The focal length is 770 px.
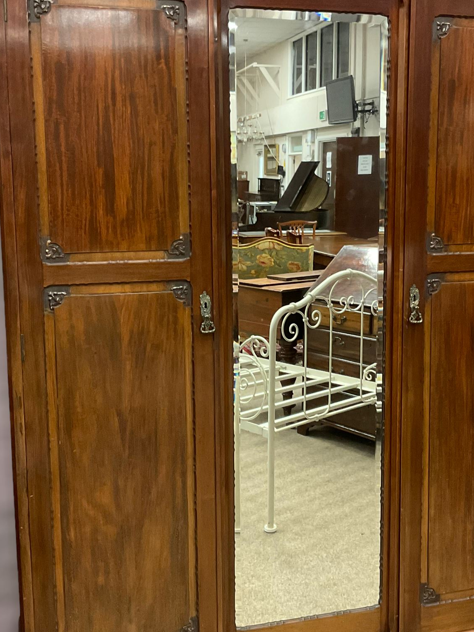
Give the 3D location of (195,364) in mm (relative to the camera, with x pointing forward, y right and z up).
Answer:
(1953, -103, -122)

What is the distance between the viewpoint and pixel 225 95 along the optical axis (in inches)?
74.3

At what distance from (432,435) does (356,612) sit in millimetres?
540

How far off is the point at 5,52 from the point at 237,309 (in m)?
0.81

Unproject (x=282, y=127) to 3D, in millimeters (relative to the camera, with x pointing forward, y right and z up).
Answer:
(1941, 116, 479)

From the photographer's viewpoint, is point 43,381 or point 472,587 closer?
point 43,381

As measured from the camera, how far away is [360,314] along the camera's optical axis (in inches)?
82.5

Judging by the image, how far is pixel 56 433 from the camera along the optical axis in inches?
75.4

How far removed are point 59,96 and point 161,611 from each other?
1.31 m

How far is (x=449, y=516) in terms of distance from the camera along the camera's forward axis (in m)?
2.17

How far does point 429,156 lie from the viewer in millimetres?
1994

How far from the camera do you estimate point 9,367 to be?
1869 mm

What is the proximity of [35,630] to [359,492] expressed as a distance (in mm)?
905

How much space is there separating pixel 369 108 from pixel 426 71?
0.57 ft

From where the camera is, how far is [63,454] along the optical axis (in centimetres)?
193

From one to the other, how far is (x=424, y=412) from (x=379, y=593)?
53cm

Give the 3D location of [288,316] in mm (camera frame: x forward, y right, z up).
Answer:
(2067, 139, -1)

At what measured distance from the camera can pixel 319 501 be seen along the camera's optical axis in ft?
6.92

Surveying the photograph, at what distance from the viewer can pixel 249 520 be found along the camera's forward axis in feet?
6.82
